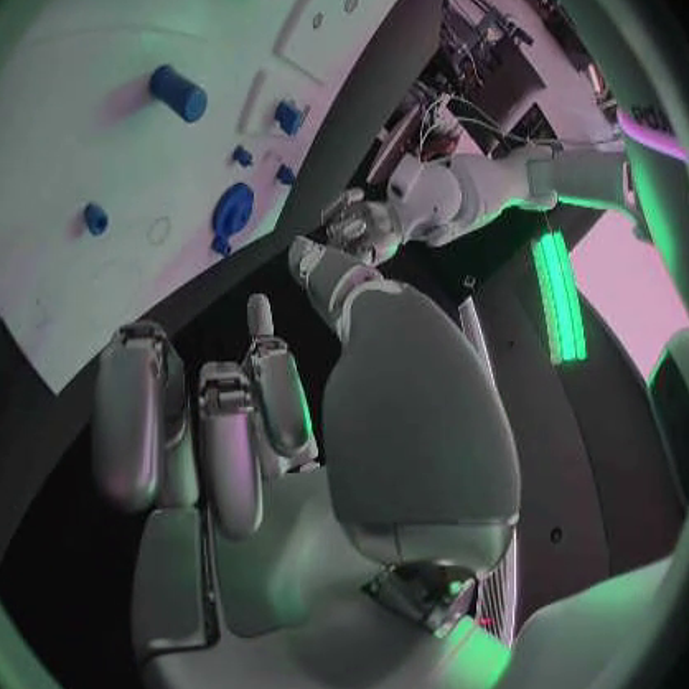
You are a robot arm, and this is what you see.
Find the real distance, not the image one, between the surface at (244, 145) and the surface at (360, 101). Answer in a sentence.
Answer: The distance is about 271 mm.
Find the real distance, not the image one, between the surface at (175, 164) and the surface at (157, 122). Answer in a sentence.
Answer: The distance is about 40 mm.
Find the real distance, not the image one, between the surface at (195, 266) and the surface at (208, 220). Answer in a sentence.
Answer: The distance is about 56 mm.
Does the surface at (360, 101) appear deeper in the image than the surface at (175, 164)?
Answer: yep
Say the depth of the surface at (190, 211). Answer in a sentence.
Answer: The surface at (190, 211) sits about 166 mm away.
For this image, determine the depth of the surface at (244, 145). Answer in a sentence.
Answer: I'd say 175 mm.
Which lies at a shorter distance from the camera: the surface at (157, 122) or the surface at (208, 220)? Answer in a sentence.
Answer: The surface at (157, 122) is closer to the camera.
